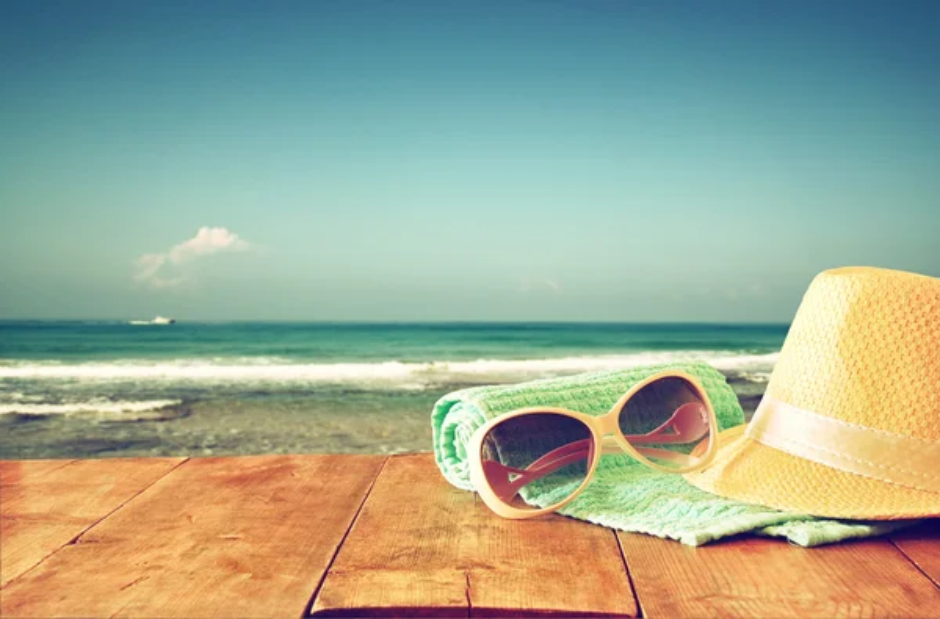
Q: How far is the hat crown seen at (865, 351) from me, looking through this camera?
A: 61.3cm from the camera.
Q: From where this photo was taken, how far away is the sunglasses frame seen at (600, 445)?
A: Approximately 64.1cm.
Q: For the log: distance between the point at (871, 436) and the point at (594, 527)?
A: Just about 15.2cm.
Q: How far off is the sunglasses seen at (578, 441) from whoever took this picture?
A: It's about 65.1cm away.
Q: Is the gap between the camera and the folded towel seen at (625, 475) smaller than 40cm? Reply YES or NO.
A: NO
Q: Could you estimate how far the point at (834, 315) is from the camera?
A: 62.8cm or so.
